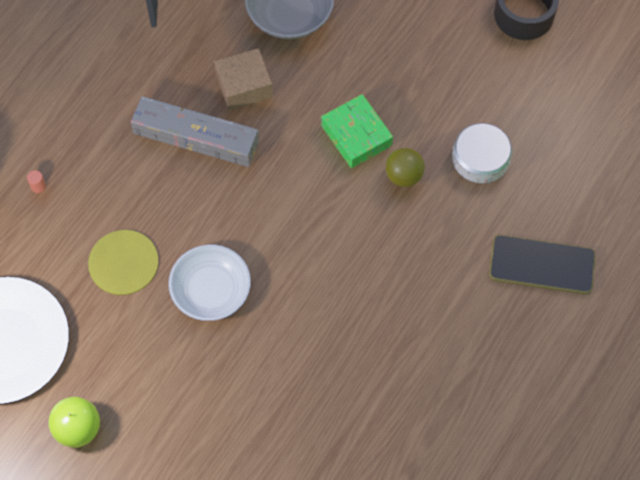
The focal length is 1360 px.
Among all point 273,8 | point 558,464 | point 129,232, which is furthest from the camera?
point 273,8

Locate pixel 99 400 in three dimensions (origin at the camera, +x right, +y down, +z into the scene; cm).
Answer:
(-30.1, 21.9, 185.0)

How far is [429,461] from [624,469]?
0.260 meters

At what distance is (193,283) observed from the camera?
75.39 inches

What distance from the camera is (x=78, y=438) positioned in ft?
5.840

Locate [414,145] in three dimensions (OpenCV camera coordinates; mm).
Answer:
(140, -140, 2008)

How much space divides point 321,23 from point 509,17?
0.283 m

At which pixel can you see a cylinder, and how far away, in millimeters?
(36,181), 1950 millimeters

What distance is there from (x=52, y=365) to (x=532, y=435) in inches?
25.92

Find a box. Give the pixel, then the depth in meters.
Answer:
[195, 131], 1.975 meters

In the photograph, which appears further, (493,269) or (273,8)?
(273,8)

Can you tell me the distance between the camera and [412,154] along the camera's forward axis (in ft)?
6.369

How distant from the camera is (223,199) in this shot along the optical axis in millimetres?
1973

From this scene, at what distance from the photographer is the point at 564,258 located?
1926 mm

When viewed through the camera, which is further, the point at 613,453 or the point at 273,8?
the point at 273,8

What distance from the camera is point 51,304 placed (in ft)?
6.184

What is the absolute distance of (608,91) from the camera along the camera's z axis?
2.046 metres

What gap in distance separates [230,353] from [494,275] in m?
0.387

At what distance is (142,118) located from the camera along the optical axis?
1.984 meters
